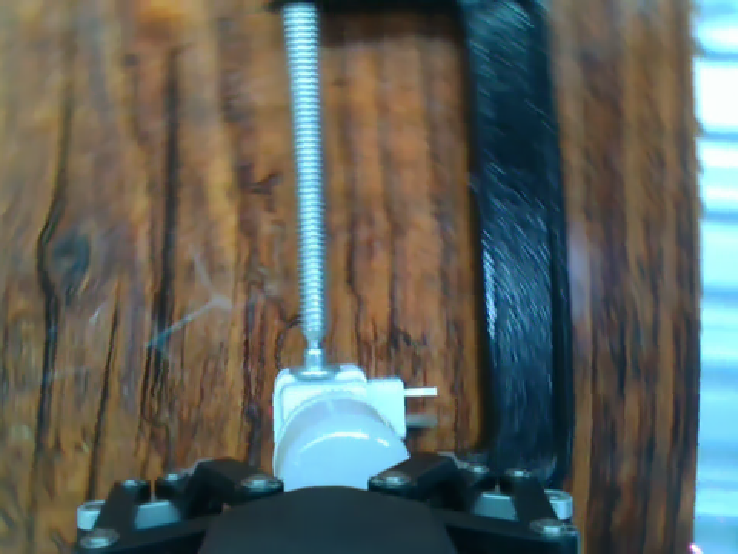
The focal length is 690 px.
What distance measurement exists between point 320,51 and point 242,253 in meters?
0.108

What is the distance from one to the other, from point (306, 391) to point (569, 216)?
0.531 feet

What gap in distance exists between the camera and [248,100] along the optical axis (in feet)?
1.130

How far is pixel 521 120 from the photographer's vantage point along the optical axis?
34.6cm

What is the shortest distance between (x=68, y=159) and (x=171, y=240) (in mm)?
64

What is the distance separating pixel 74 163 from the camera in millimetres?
338

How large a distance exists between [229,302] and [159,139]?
88 mm

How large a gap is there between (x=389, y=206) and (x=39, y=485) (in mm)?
224

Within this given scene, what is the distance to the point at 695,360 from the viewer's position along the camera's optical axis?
37.3cm

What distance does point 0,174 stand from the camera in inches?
13.17

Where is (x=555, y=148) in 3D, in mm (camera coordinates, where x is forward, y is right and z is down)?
(351, 93, -64)

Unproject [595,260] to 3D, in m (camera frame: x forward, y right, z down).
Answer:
(0.365, 0.117, -0.008)

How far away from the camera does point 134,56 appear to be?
0.339m

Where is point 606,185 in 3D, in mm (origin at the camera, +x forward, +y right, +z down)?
(364, 122, -47)

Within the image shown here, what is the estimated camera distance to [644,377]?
1.214 ft

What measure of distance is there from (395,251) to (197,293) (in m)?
0.103

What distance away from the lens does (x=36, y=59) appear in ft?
1.096

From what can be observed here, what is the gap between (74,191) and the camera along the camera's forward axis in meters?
0.338

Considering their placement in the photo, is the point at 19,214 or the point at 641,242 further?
the point at 641,242
